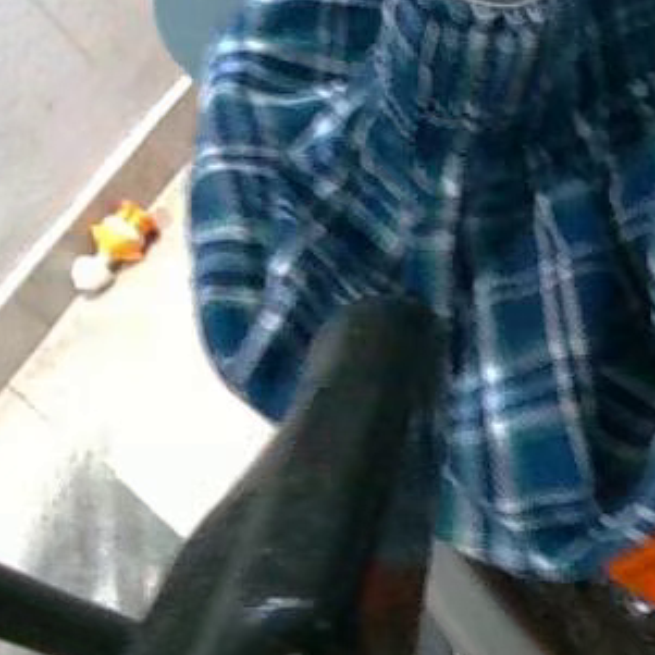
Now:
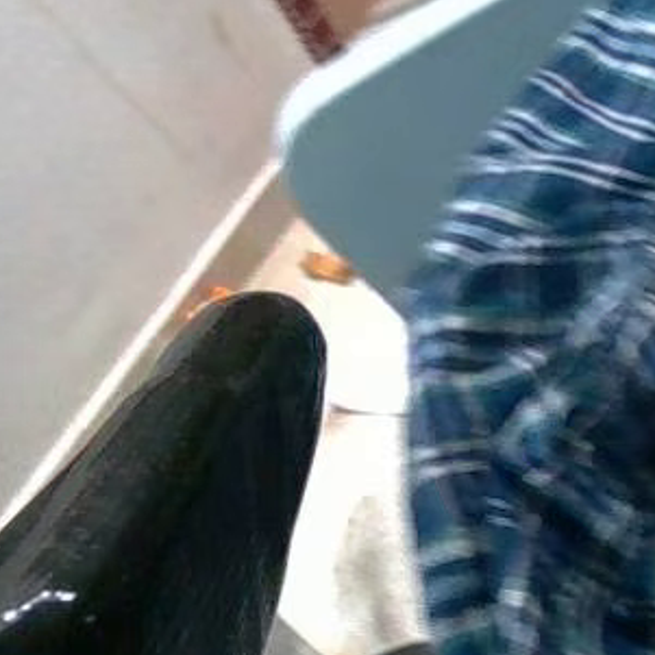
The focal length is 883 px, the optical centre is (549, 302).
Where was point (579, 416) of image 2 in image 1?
[360, 116]
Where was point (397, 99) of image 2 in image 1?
out of view
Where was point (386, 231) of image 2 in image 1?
hidden
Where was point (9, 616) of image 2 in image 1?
on the gripper
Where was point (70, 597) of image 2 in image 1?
on the gripper
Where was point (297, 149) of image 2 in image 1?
out of view
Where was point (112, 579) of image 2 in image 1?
on the gripper
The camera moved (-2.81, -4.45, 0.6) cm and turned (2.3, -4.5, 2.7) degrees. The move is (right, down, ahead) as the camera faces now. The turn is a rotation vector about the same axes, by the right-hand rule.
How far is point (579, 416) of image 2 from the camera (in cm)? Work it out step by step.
Match in image 1: (360, 116)
Lens distortion: small
Without the rotation = (360, 116) rotated by (-2.3, 4.5, -2.7) degrees = (425, 162)
Disparity in y = 162 - 416 = -254 px
Pixels from centre = 162 - 302 = -140 px
Depth = (focal length * move down - pixels from centre * move ahead) / disparity = (883 * (-4.45) - (-140) * 0.6) / (-254) = (-3929.35 - (-84)) / (-254) = -3845.35 / (-254) = 15.1 cm
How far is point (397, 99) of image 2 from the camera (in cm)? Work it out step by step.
Match in image 1: out of view, so can't triangulate
Depth by eye: about 36.4 cm
